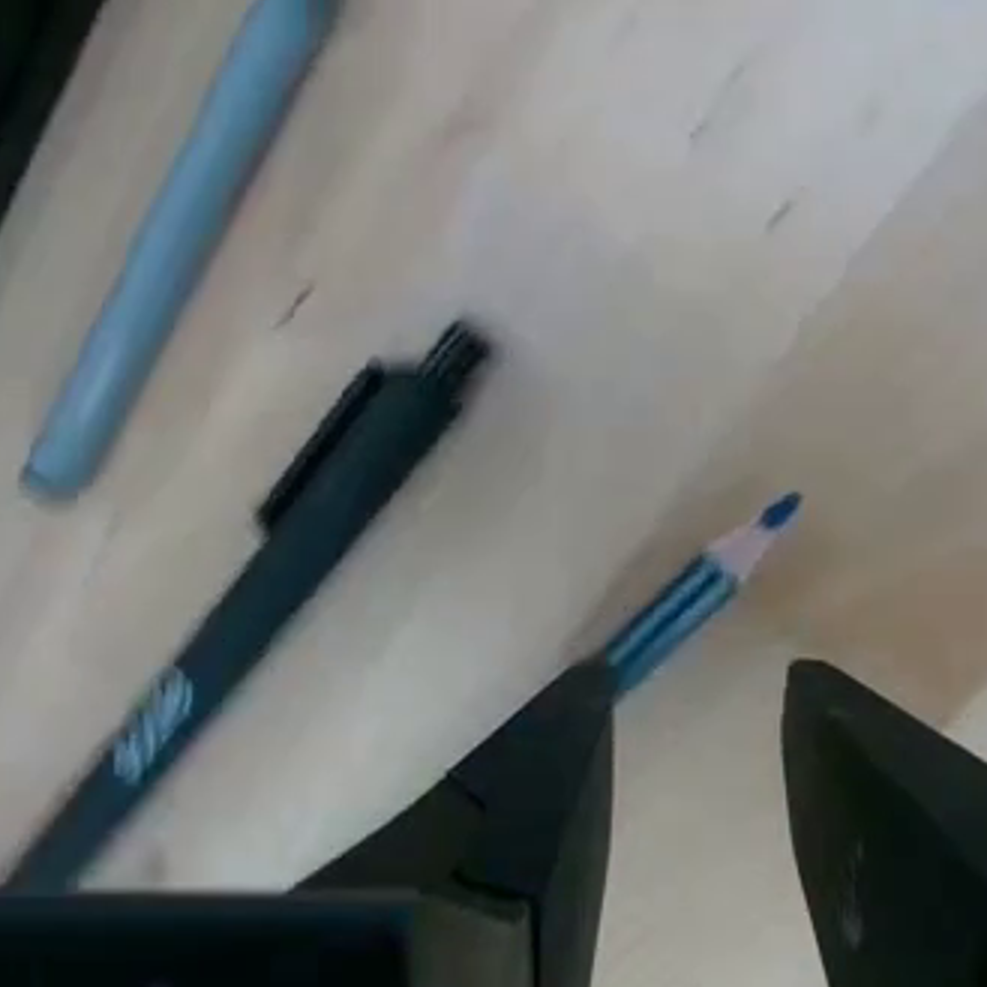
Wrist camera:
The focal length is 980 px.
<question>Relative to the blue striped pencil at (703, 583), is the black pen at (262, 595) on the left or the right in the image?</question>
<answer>Left</answer>
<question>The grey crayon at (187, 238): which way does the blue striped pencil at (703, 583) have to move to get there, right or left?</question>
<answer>Left</answer>
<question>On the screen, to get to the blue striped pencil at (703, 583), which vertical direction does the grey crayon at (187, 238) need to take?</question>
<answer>Down</answer>
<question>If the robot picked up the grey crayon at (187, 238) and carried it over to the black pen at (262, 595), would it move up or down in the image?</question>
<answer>Down</answer>
